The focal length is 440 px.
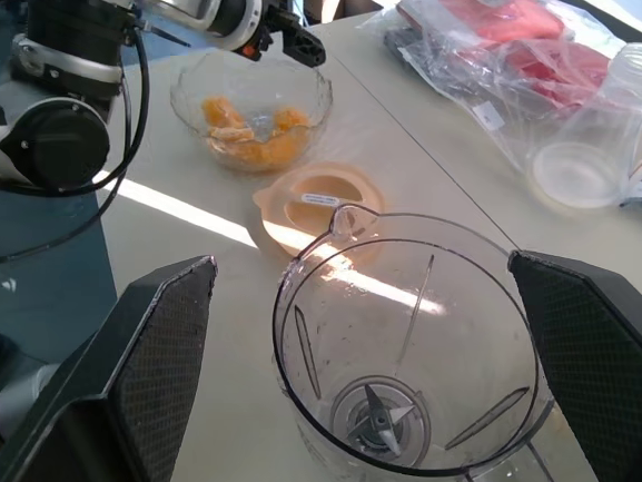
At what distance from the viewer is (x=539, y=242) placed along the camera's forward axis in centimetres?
45.5

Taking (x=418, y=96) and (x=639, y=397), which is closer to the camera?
(x=639, y=397)

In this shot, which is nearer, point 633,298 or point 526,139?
point 633,298

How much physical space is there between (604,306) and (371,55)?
69.3cm

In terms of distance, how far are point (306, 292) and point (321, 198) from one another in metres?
0.243

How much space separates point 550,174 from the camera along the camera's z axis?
20.03 inches

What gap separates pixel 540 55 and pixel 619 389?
62.4 cm

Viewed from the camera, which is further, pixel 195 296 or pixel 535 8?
pixel 535 8

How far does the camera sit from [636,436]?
0.062m

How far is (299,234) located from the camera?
0.435 metres

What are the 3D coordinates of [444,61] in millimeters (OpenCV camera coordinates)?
(167, -243, 590)

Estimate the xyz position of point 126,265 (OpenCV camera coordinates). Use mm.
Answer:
(-191, 24, 435)

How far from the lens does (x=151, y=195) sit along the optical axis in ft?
1.613

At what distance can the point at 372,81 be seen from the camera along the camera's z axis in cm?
64.2

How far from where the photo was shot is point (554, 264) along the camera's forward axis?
83 mm

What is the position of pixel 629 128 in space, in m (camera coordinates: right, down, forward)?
(0.320, -0.117, 0.449)

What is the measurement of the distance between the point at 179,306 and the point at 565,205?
0.505m

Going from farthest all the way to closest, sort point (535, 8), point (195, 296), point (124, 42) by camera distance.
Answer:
point (535, 8) → point (124, 42) → point (195, 296)

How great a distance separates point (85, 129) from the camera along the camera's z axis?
0.923 feet

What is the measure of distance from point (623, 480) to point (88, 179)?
321 millimetres

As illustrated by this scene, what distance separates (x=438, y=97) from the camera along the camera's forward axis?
0.616 meters

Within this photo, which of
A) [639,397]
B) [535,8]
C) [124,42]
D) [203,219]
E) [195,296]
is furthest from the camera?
[535,8]

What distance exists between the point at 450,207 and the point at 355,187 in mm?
109
